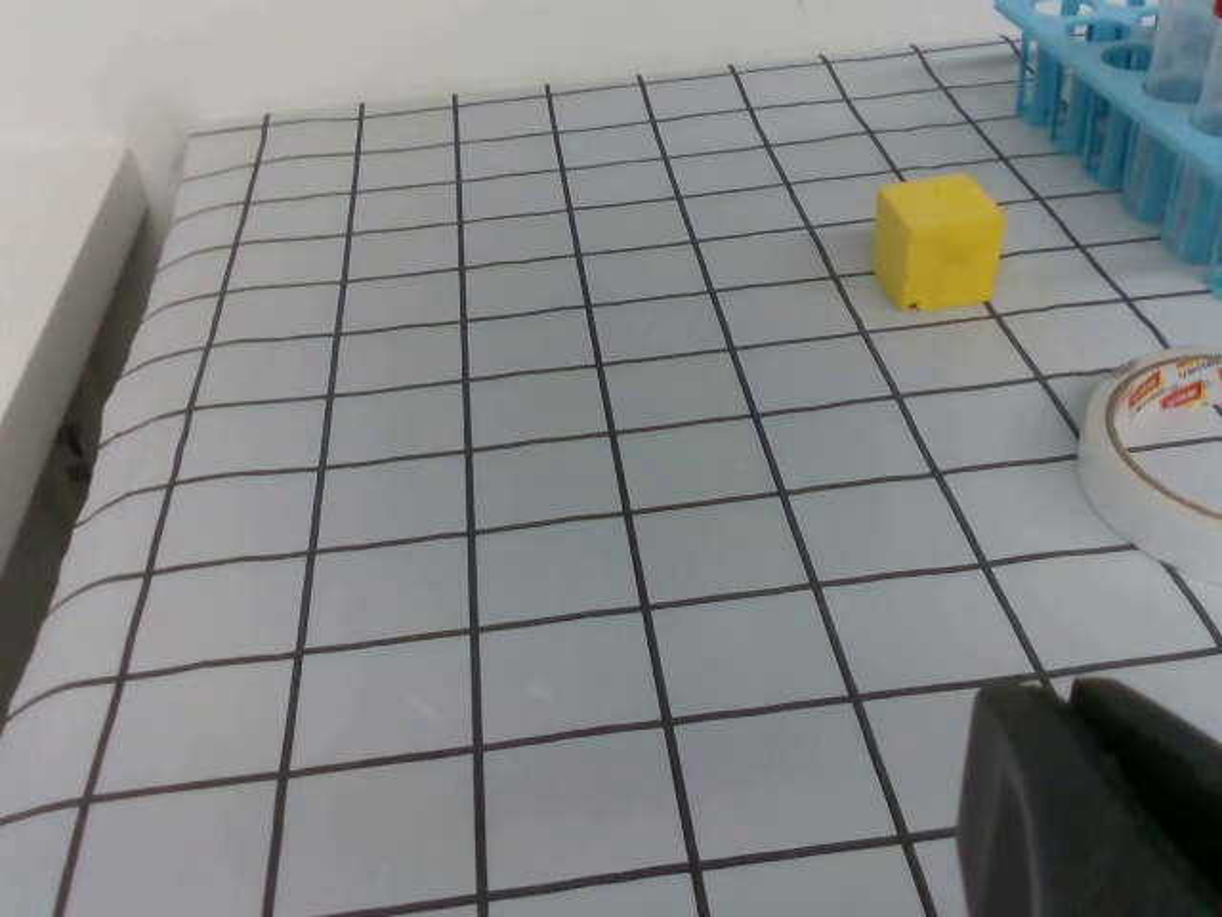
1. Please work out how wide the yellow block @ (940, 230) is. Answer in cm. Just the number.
5.0
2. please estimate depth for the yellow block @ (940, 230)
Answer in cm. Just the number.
44.4
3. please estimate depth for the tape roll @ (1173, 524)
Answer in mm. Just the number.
346
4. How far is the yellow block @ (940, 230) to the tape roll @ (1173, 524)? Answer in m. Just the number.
0.151
